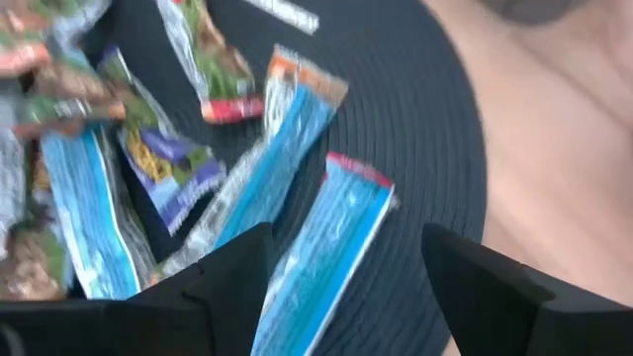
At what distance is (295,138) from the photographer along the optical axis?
0.17 m

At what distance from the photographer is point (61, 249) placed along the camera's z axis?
6.24 inches

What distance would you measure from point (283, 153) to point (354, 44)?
84 mm

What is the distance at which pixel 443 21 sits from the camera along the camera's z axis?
188 mm

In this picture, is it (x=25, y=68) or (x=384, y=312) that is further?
(x=25, y=68)

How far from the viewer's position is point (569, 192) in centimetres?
14.9

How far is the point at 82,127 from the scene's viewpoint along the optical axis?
0.16 m

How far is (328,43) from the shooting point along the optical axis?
0.644 ft

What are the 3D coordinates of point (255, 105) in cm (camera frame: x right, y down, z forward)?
(-3.5, -4.2, 18.0)

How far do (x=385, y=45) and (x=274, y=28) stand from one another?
0.07 metres

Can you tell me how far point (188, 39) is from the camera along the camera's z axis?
0.18m

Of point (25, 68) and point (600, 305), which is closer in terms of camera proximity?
point (600, 305)

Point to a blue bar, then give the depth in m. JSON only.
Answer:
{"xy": [322, 246], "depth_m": 0.139}

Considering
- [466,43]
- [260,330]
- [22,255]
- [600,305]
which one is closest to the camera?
[600,305]

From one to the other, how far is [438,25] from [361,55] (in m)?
0.05

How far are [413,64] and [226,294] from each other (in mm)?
163

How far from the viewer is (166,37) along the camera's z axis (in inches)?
8.63

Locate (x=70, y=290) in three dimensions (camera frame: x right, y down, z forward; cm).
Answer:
(-12.0, 5.4, 15.6)
